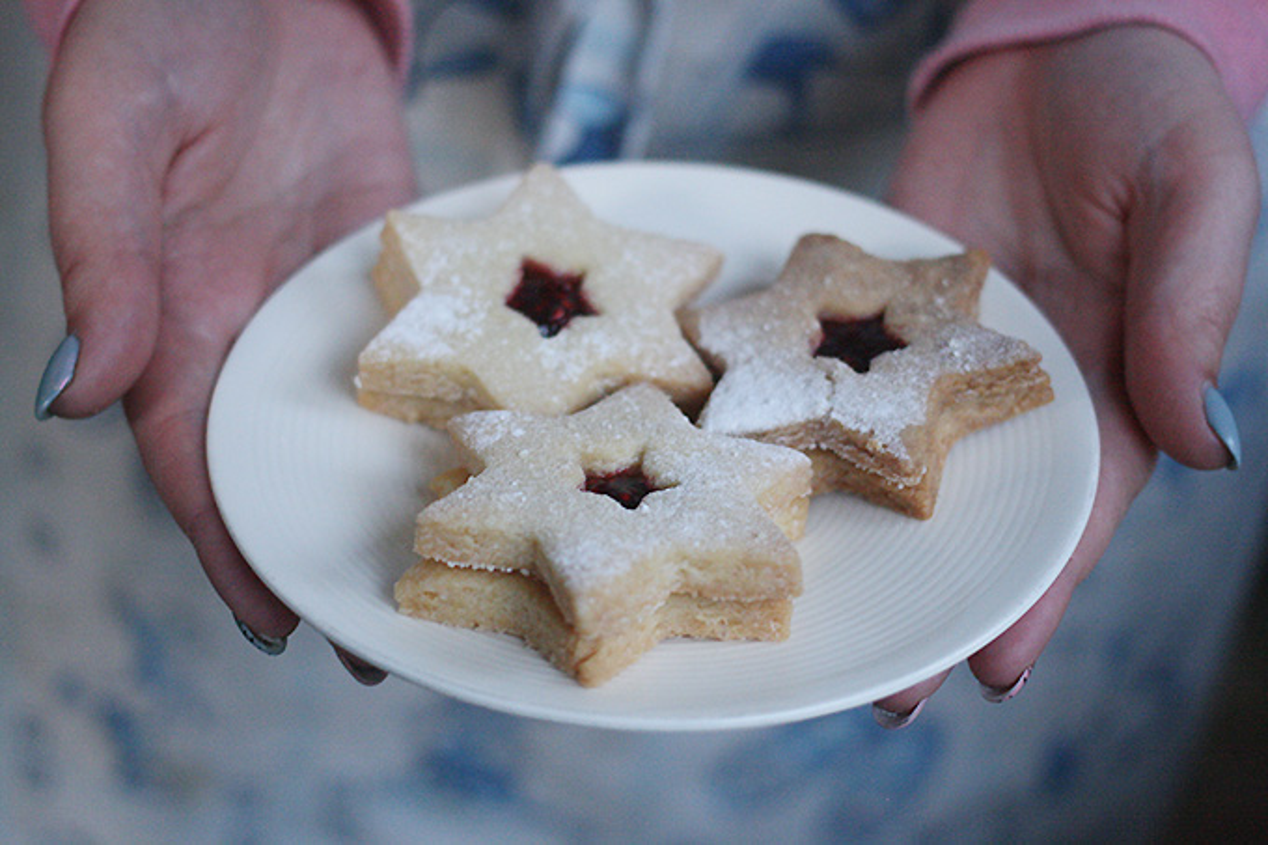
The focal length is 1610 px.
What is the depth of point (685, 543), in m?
0.303
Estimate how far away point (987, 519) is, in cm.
32.2
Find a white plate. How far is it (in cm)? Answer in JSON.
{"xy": [858, 553], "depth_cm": 32.4}
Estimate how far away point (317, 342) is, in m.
0.358
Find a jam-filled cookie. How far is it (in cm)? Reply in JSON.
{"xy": [612, 534], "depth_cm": 30.3}
